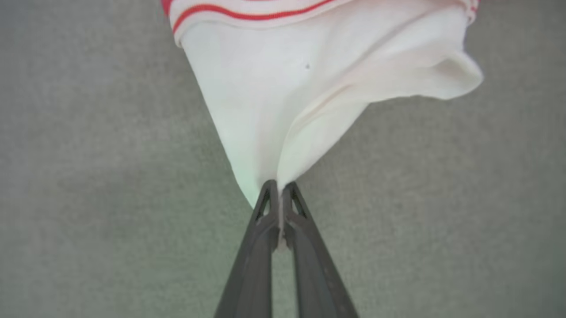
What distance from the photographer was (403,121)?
0.415ft

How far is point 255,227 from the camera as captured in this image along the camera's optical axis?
72 mm

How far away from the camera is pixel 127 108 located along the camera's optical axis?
0.140 metres

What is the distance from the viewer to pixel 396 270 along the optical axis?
0.417 ft

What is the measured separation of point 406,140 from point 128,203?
0.576ft

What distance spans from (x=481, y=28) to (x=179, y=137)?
197mm

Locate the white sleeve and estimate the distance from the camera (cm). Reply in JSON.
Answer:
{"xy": [287, 87], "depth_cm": 12.1}

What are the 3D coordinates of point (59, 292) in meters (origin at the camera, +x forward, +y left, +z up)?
(0.138, 0.153, -0.096)

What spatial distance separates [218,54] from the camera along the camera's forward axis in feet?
0.398

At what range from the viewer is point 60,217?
0.459ft

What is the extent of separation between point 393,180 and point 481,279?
8.5 cm

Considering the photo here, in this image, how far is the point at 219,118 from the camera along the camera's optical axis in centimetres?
12.1

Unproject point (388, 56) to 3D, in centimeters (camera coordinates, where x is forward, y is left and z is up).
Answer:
(11.8, -5.9, 5.3)

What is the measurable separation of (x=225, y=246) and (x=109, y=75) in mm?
137

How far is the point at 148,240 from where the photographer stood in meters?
0.134
